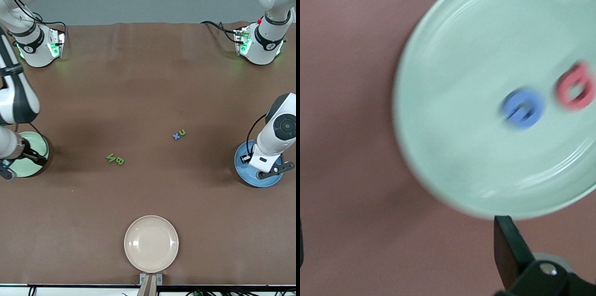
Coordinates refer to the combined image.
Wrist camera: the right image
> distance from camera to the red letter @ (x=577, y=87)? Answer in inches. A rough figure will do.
10 in
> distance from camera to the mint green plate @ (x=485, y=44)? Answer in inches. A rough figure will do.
10 in
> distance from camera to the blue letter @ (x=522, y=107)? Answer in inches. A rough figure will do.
10 in
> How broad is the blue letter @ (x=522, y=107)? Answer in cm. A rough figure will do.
3 cm
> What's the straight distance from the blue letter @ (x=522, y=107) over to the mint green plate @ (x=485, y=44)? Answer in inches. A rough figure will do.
2 in
